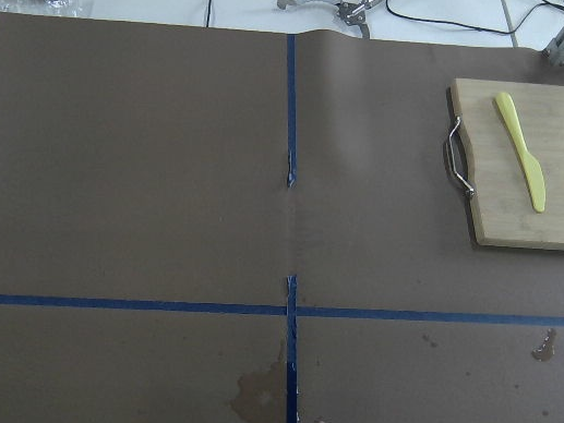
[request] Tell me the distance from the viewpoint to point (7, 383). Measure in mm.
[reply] 464 millimetres
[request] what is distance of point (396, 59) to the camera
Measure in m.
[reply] 0.704 metres
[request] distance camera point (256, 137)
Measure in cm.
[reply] 62.1 centimetres
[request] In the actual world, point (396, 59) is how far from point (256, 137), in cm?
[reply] 23.7 centimetres
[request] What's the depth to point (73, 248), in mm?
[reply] 532 millimetres
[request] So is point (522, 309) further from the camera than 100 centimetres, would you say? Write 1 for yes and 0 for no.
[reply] 0
